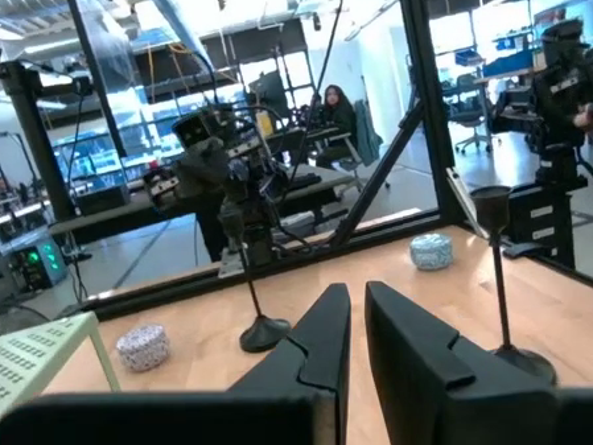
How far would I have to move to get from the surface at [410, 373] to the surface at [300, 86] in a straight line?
Approx. 4702 mm
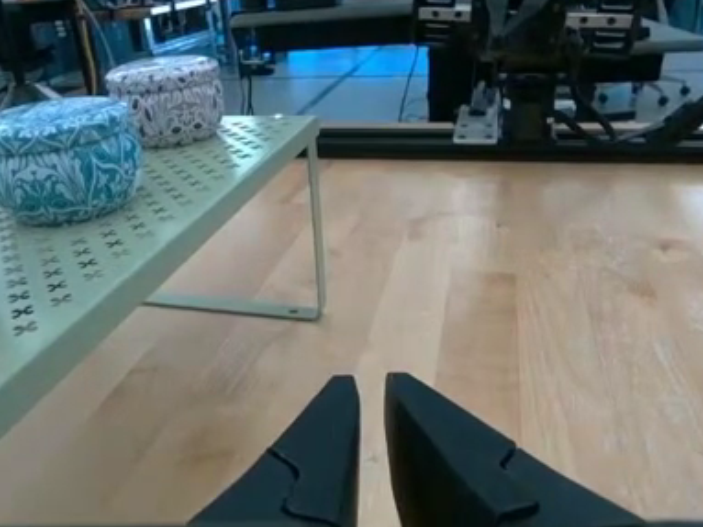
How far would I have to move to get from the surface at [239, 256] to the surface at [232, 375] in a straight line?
Approx. 171 mm
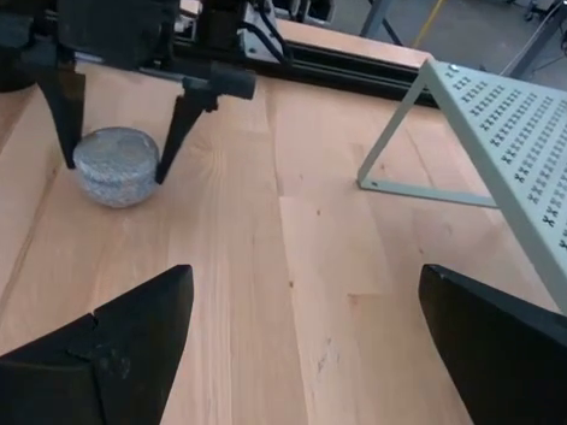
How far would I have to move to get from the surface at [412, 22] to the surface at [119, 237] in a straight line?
Approx. 3615 mm
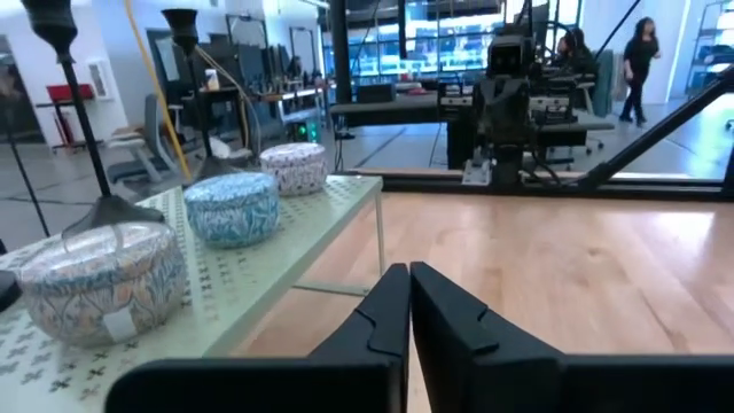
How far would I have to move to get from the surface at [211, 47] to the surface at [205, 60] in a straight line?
Approx. 336 mm
